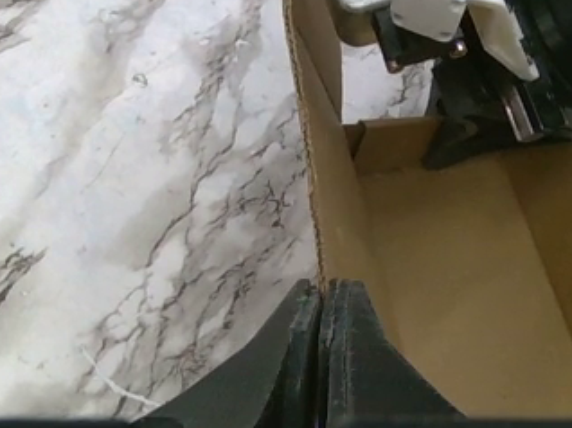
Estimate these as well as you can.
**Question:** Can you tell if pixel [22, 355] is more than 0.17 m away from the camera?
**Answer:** yep

